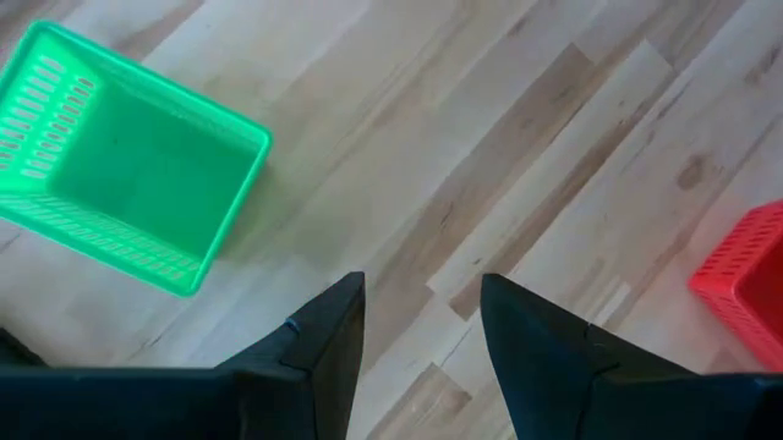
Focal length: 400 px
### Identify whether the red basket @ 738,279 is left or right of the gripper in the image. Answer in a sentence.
To grasp the red basket @ 738,279, the jaws have to slide right.

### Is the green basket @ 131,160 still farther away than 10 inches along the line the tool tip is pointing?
Nope.

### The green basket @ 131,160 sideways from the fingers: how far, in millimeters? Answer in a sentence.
Centering the tool tip on the green basket @ 131,160 calls for a sideways translation of 201 millimeters to the left.

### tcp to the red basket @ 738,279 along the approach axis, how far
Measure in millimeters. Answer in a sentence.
Depth-wise, along the approach, the red basket @ 738,279 lies in front of the fingers by 148 millimeters.

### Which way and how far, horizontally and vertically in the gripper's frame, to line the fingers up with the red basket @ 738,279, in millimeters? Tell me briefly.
Shift 229 millimeters to the right and 74 millimeters down.

